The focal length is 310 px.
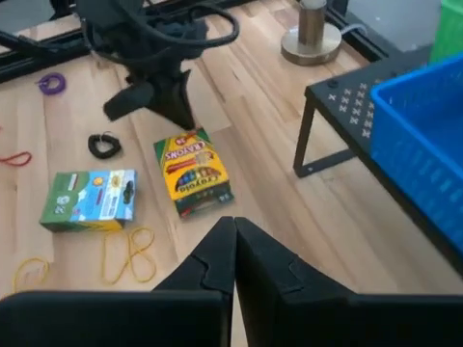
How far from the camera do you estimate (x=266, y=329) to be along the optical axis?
67 mm

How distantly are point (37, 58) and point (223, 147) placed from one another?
16.69 inches

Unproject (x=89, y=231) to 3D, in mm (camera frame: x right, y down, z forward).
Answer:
(-175, 70, 370)

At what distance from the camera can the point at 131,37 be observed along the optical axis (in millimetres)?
341

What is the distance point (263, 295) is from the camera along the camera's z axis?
0.07 m

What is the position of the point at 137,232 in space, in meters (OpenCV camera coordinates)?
(-0.114, 0.071, 0.370)

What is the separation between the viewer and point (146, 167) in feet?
1.40

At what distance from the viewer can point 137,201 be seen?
1.292 feet

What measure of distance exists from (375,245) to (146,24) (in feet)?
1.12

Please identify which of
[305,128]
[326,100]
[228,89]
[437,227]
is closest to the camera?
[437,227]

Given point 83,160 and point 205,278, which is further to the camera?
point 83,160

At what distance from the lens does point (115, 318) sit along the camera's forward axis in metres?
0.03

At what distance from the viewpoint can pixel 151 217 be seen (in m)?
0.38

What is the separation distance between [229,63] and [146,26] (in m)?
0.23

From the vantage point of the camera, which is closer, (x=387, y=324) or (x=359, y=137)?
(x=387, y=324)

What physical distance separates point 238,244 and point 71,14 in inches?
31.91

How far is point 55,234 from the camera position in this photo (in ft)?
1.23
